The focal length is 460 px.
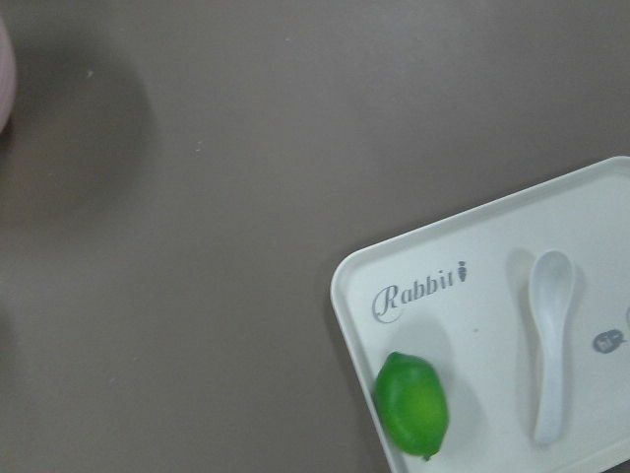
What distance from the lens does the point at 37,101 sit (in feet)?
1.317

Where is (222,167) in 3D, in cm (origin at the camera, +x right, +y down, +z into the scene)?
(-8.0, -6.2, 39.5)

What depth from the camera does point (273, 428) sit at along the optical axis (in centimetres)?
34.8

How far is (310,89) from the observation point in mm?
415

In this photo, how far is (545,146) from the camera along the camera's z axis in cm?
41.2

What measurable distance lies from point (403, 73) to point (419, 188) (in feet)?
0.368

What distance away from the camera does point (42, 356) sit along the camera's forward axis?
0.353 metres

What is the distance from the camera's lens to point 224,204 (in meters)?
0.387

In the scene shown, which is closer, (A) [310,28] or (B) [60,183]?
(B) [60,183]

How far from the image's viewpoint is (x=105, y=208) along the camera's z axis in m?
0.382

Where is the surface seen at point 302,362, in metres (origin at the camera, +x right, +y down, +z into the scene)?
(-0.010, 0.097, 0.360)

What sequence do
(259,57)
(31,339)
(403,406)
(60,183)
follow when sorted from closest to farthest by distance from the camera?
(403,406) < (31,339) < (60,183) < (259,57)

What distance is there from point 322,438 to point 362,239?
0.159 metres

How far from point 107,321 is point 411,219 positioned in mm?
261

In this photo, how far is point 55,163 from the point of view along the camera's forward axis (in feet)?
1.277

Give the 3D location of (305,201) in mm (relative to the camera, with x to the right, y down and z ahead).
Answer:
(-8, -32, 391)

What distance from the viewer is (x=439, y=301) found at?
0.374 metres

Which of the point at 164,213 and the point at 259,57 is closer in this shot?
the point at 164,213

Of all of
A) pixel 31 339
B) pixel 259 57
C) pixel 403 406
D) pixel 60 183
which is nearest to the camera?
pixel 403 406

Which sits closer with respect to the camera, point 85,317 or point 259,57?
point 85,317

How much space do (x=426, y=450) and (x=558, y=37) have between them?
0.393 m

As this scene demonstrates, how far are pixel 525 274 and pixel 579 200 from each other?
8.6 cm

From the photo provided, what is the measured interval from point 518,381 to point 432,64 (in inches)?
11.31
